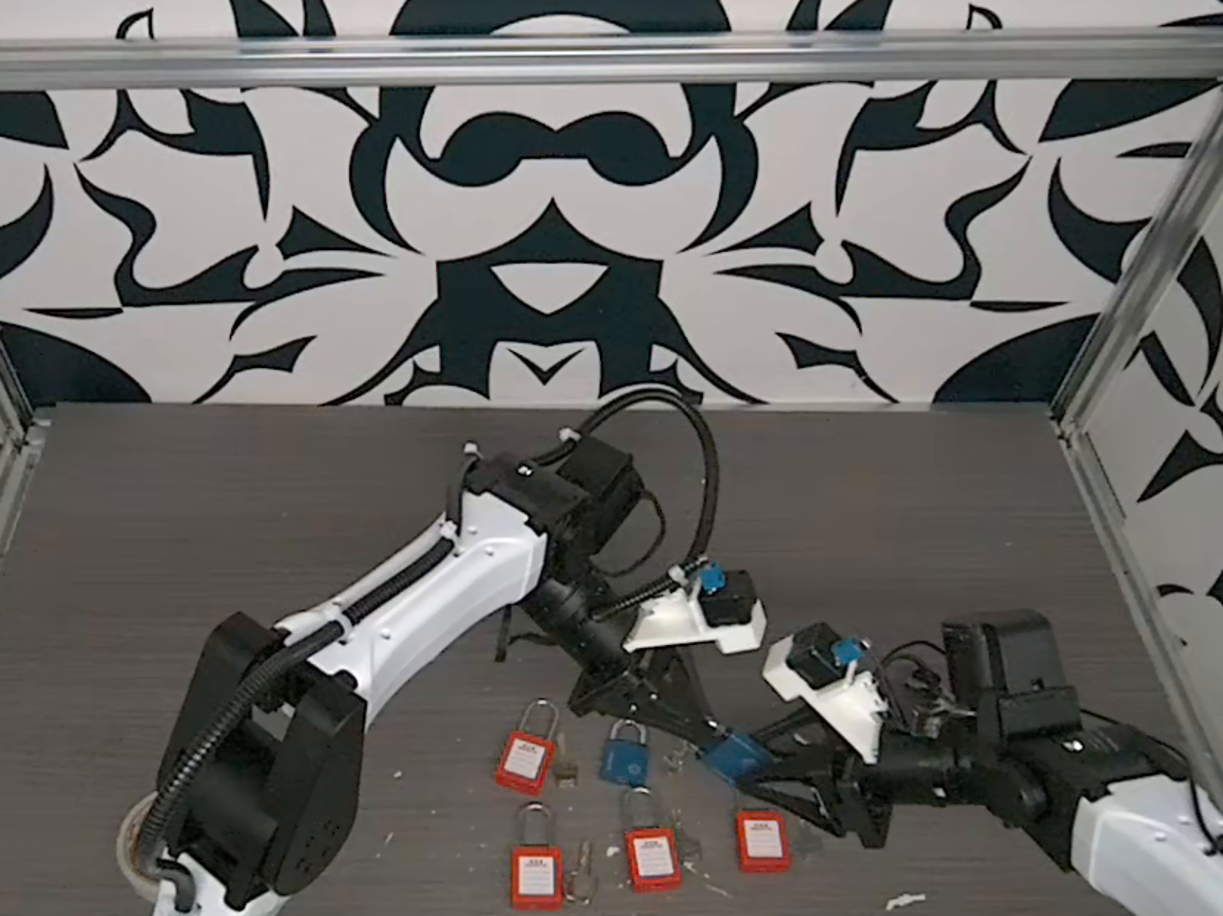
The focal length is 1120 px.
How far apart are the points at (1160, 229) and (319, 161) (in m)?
0.82
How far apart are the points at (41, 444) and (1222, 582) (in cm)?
120.6
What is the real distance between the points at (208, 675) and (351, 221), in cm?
65.7
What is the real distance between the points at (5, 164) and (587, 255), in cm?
57.4
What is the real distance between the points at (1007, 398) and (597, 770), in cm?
68.1
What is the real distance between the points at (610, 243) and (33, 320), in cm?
62.4
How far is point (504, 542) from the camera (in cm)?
66.4
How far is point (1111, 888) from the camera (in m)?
0.58
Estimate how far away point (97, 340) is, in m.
1.23
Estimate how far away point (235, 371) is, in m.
1.25
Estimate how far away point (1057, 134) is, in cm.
104.4
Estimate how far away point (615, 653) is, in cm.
77.6
